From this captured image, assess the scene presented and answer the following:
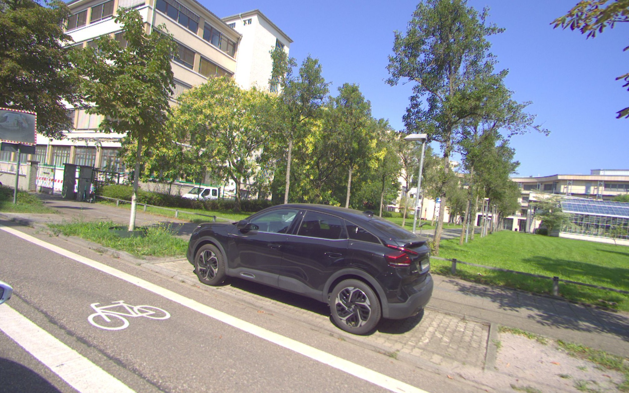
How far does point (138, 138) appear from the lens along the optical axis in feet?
27.7

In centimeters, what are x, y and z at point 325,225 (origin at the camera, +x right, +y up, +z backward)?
(14, -28, -474)

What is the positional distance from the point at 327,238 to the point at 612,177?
101713mm

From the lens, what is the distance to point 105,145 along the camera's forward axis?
111ft

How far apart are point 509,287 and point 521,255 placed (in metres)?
8.69

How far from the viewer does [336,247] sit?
4337 mm

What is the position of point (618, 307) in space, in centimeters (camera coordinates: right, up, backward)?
(625, -203, -667)

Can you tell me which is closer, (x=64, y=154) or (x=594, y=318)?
(x=594, y=318)

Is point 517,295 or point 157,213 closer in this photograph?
point 517,295

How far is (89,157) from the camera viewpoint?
36.7m

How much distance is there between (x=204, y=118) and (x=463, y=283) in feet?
46.7

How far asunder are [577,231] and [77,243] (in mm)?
59355

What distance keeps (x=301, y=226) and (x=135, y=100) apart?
606cm

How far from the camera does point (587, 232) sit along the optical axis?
4673 centimetres

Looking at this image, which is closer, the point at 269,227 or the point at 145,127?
the point at 269,227

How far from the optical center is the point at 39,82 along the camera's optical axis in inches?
572

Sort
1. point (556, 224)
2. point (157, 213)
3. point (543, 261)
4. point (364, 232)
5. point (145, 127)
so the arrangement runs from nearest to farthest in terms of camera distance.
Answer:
point (364, 232)
point (145, 127)
point (543, 261)
point (157, 213)
point (556, 224)

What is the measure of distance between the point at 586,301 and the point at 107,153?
3956 centimetres

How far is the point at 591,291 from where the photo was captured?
7.59m

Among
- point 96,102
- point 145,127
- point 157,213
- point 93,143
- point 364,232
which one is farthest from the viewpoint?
point 93,143

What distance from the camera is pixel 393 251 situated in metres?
4.09

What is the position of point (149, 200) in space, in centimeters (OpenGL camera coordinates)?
(-944, 27, -1831)

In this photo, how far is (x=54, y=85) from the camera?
15212 millimetres
